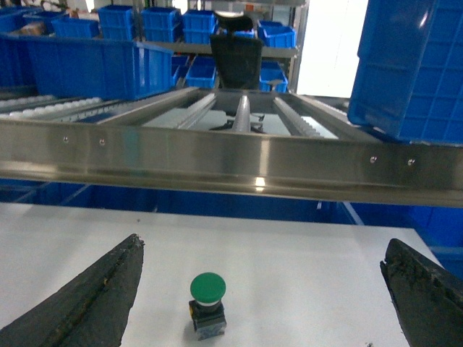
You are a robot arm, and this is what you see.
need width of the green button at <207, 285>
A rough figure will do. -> 4 centimeters
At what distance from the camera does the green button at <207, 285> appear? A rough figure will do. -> 31 centimeters
